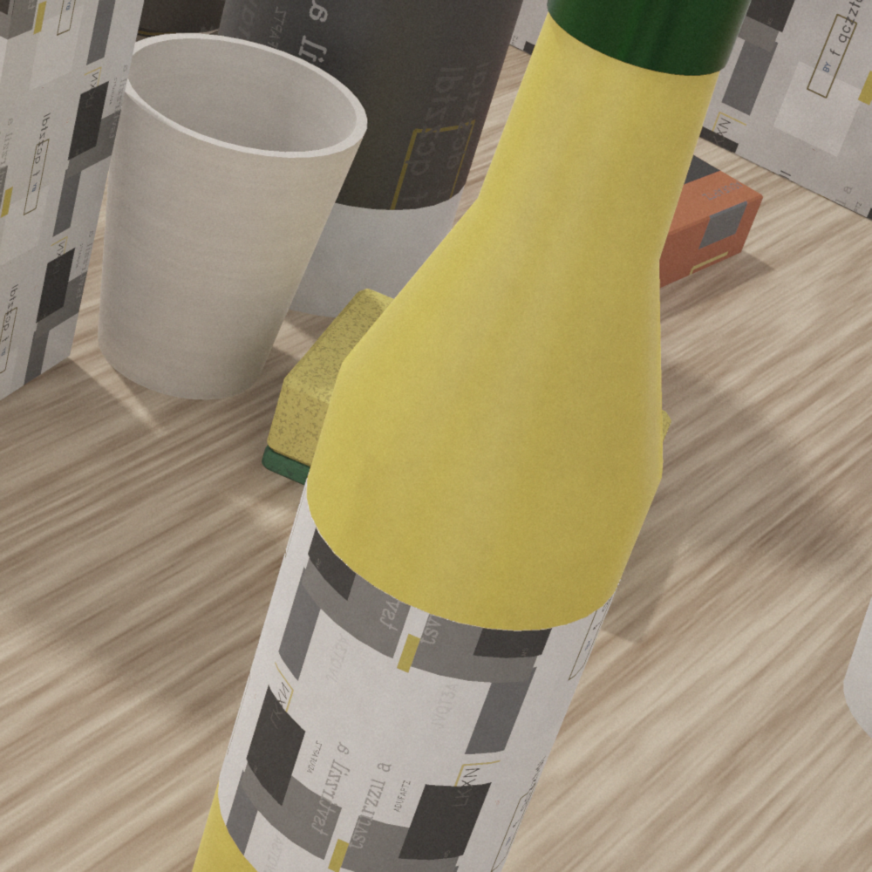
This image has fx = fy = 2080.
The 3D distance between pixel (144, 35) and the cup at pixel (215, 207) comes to 26 cm.
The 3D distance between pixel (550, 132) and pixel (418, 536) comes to 7 cm.
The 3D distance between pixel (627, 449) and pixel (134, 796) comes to 17 cm.
